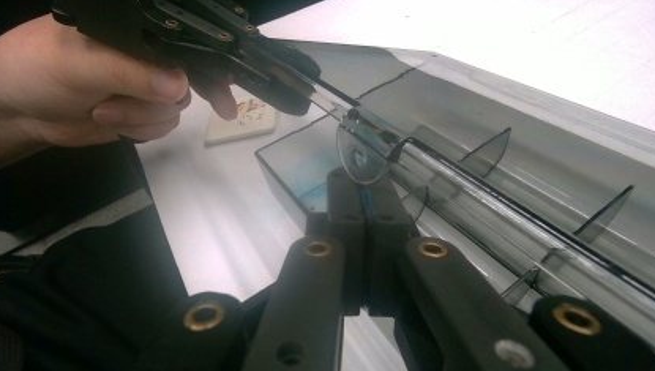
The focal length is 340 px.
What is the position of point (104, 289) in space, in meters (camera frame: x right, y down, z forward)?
(-0.166, 0.078, 0.254)

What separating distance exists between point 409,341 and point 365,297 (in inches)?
0.60

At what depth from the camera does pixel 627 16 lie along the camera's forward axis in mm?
296

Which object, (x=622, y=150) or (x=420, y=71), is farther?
(x=420, y=71)

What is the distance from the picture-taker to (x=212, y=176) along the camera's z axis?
0.237 m

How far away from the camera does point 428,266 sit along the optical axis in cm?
6.4

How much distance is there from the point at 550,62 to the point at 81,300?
0.399m

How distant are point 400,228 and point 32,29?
213mm

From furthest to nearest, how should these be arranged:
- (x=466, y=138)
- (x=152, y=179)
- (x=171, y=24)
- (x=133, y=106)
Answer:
1. (x=152, y=179)
2. (x=466, y=138)
3. (x=133, y=106)
4. (x=171, y=24)

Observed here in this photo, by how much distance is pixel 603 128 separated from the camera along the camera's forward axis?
0.675 ft

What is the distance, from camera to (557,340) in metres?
0.051

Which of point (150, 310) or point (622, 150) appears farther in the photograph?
point (150, 310)

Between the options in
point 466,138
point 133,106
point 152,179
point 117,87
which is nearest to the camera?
point 117,87

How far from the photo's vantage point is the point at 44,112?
7.57 inches

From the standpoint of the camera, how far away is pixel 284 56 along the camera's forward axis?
162mm

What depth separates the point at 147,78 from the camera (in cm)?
16.5

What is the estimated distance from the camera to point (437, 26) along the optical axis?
0.345m

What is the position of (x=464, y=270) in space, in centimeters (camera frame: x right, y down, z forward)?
(2.5, 1.6, 6.3)

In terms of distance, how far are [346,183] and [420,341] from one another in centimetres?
4.7

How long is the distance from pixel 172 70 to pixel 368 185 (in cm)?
12.6

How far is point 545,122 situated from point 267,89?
17.7 centimetres

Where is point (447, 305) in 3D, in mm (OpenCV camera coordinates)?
(19, 19, 54)

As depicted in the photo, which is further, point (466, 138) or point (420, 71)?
point (420, 71)
